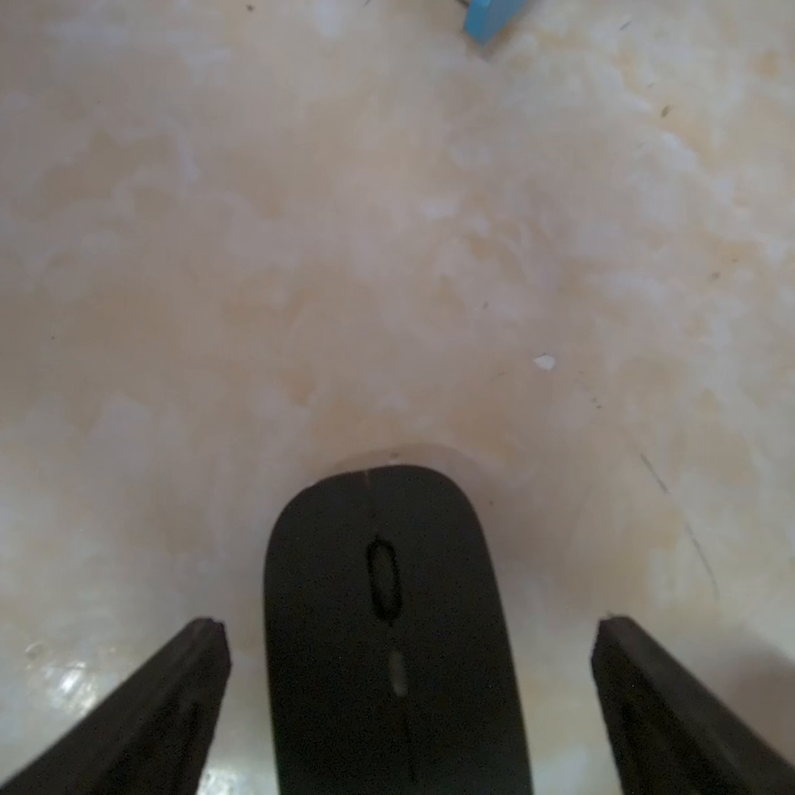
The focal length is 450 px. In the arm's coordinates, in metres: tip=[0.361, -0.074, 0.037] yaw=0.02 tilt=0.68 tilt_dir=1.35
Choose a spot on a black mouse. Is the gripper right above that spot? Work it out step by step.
Black mouse: at (397, 713)
Spot straight below the gripper: (398, 633)
Gap right in the image ≈ 0.000 m
Gap up in the image ≈ -0.015 m
Image right, in the arm's axes = (cos(yaw), sin(yaw)) = (cos(0.02), sin(0.02)) = (1.000, 0.020)
Image up, in the arm's axes = (-sin(yaw), cos(yaw)) = (-0.020, 1.000)
Move = gap right × image right + gap up × image up = 0.000 × (1.000, 0.020) + (-0.015) × (-0.020, 1.000) = (0.000, -0.015) m
Target = tip + move = (0.361, -0.074) + (0.000, -0.015) = (0.361, -0.089) m
Length of the move = √(0.000² + (-0.015)²) = 0.015 m
Lined up (within 0.02 m)? 0.015 < 0.02, so yes
